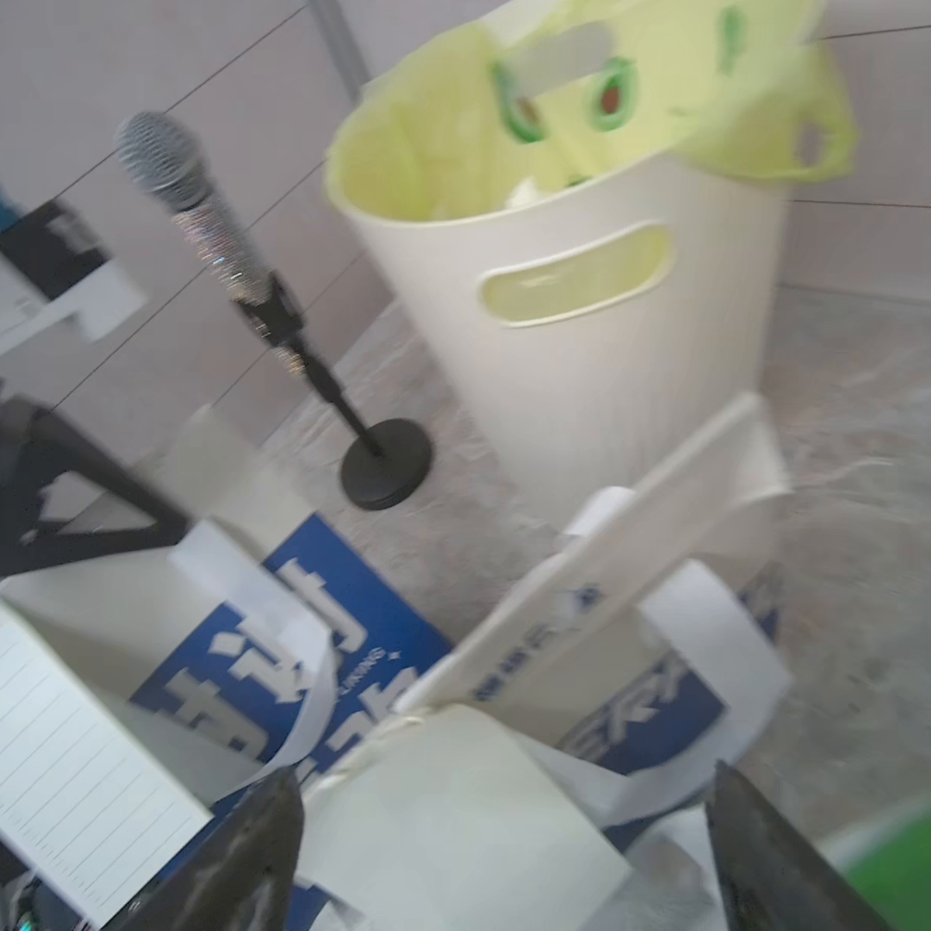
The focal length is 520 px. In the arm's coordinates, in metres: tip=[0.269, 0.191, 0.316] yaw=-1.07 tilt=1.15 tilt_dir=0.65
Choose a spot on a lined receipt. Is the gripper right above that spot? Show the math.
Lined receipt: at (22, 750)
Going straight down, the gripper lands at: (666, 891)
Offset right in the image ≈ -0.271 m
Offset up in the image ≈ 0.045 m
Image right, in the arm's axes = (cos(yaw), sin(yaw)) = (cos(-1.07), sin(-1.07)) = (0.480, -0.877)
Image up, in the arm's axes = (-sin(yaw), cos(yaw)) = (0.877, 0.480)
Move = offset right × image right + offset up × image up = -0.271 × (0.480, -0.877) + 0.045 × (0.877, 0.480) = (-0.091, 0.259) m
Target = tip + move = (0.269, 0.191) + (-0.091, 0.259) = (0.178, 0.450) m
Distance to move = √((-0.091)² + 0.259²) = 0.275 m
Lined up (within 0.02 m)? 0.275 ≥ 0.02, so no
